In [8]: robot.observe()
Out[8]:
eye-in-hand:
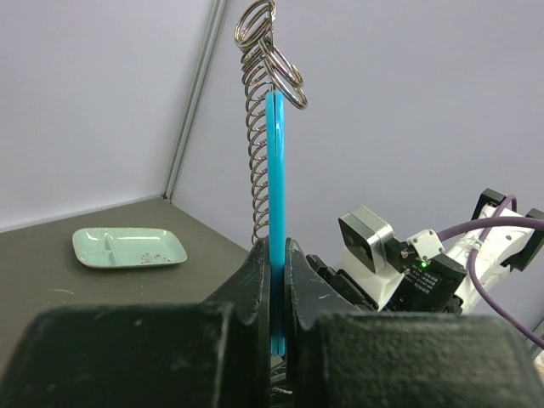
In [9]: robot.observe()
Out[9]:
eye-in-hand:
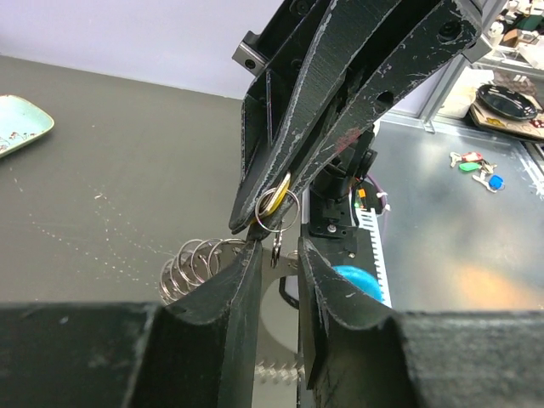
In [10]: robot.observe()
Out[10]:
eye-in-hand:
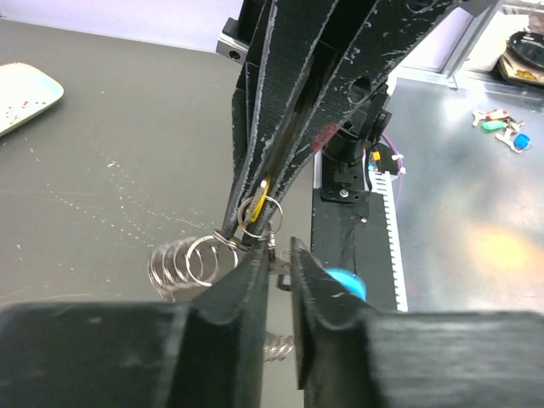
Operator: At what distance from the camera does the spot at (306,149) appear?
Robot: Approximately 5.1 inches.
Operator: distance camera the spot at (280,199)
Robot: Approximately 5.5 inches.
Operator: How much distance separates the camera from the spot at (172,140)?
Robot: Approximately 21.4 inches.
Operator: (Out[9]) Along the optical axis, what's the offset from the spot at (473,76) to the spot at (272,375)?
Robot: Approximately -17.1 inches.
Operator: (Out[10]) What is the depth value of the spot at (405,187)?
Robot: Approximately 21.4 inches.
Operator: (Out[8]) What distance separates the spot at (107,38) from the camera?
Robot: Approximately 26.4 inches.
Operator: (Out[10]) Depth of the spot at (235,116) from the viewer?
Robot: Approximately 6.7 inches.
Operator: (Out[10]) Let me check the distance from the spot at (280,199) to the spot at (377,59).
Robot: Approximately 2.5 inches.
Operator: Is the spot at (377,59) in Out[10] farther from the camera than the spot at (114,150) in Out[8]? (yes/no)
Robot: No.
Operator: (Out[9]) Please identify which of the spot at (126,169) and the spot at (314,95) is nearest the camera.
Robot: The spot at (314,95).
